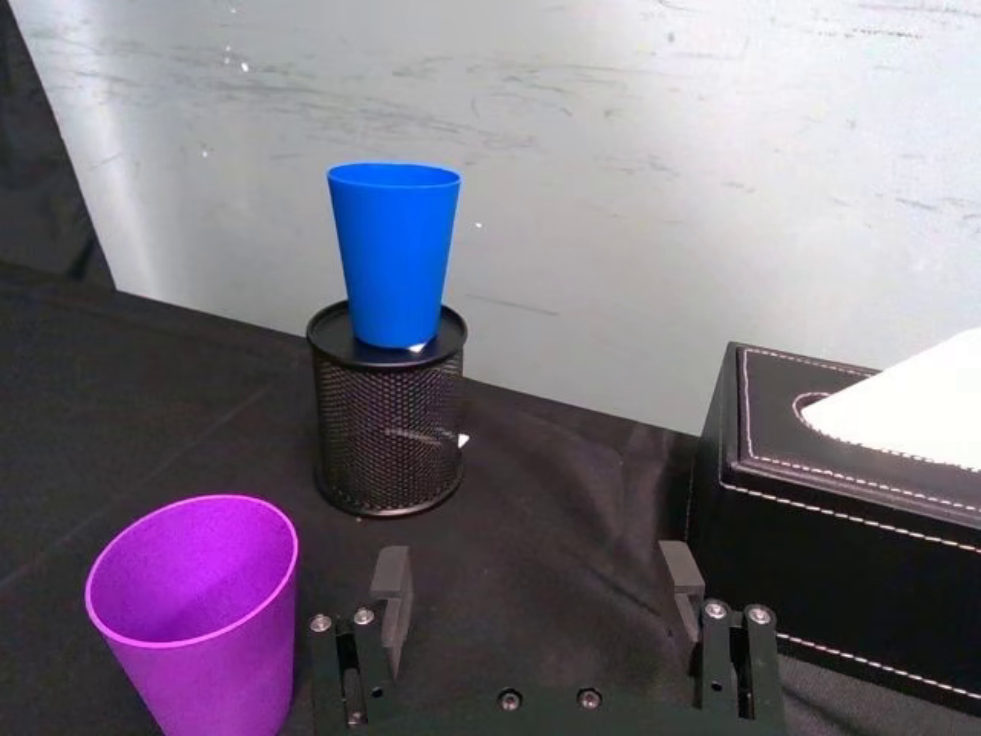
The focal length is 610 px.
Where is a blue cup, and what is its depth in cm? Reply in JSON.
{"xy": [396, 255], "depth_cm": 27.5}
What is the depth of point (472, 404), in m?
0.438
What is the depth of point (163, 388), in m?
0.428
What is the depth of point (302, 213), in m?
0.790
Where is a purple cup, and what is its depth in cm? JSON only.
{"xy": [196, 620], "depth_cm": 23.8}
